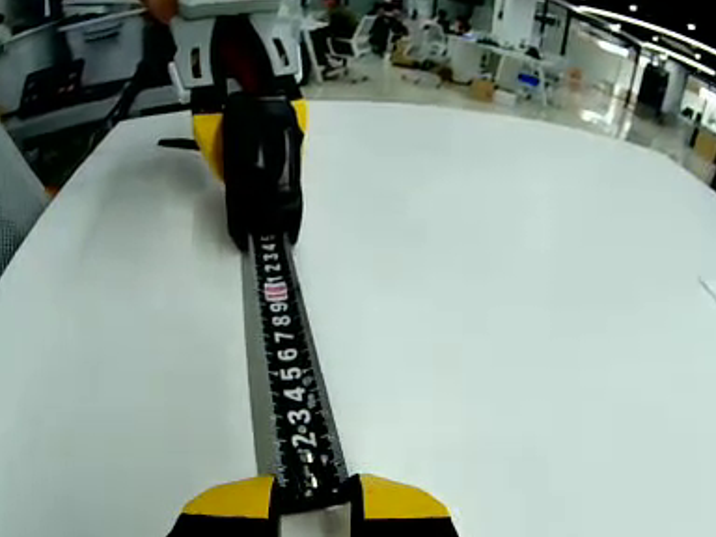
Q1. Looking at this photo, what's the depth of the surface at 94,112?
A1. about 88.6 cm

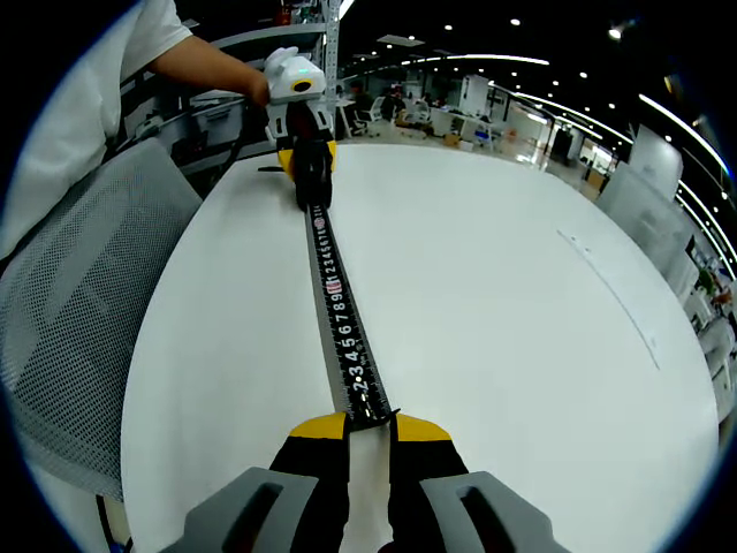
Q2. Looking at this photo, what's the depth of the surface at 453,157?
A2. about 54.9 cm

